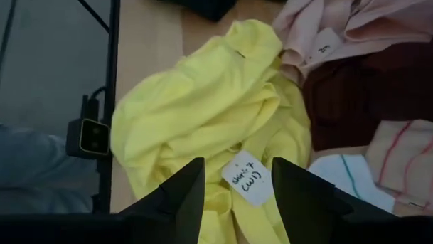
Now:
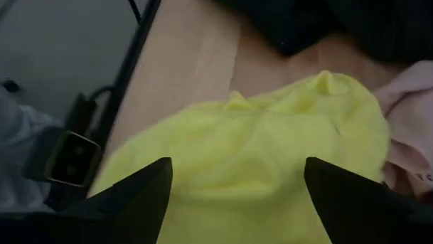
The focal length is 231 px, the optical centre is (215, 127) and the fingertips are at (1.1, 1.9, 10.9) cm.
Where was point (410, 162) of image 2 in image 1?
[293, 58]
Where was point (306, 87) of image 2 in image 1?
[226, 35]
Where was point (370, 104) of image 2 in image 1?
[267, 33]
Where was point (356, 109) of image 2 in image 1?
[258, 38]
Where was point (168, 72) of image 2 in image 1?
[140, 60]
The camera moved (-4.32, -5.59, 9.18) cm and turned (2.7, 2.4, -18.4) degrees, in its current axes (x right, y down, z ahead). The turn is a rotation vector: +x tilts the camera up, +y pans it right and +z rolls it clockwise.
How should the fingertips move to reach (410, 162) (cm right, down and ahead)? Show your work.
Match in image 1: (293, 58)
Lens distortion: small
Without the rotation = (293, 58) rotated by (-2.7, -2.4, 18.4) degrees = (297, 96)
Shift in x = 297 - 410 = -113 px
Pixels from centre = 297 - 215 = 82 px
Depth = (focal length × move right - pixels from centre × move ahead) / shift = (231 × (-4.32) - 82 × 9.18) / (-113) = (-997.92 - 752.76) / (-113) = -1750.68 / (-113) = 15.5 cm
Right of the camera ≈ 13.3 cm
Down from the camera ≈ 2.4 cm
From the fingertips = (right, down, depth) - fingertips = (13.3, 2.4, 15.5) - (1.1, 1.9, 10.9) = (12.2, 0.5, 4.6) cm
Between the fingers? no
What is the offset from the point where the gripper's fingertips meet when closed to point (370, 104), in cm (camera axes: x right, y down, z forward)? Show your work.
Match in image 1: (267, 33)
Lens distortion: small
Without the rotation = (267, 33) rotated by (-2.7, -2.4, 18.4) degrees = (281, 65)
Shift in x = 281 - 370 = -89 px
Pixels from centre = 281 - 215 = 66 px
Depth = (focal length × move right - pixels from centre × move ahead) / shift = (231 × (-4.32) - 66 × 9.18) / (-89) = (-997.92 - 605.88) / (-89) = -1603.8 / (-89) = 18.0 cm
Right of the camera = (x - centre x) × depth / focal length = (370 - 215) × 18.0 / 231 = 12.1 cm
Down from the camera = (y - centre y) × depth / focal length = (104 - 127) × 18.0 / 231 = -1.8 cm
From the fingertips = (right, down, depth) - fingertips = (12.1, -1.8, 18.0) - (1.1, 1.9, 10.9) = (11.0, -3.7, 7.1) cm
Between the fingers? no
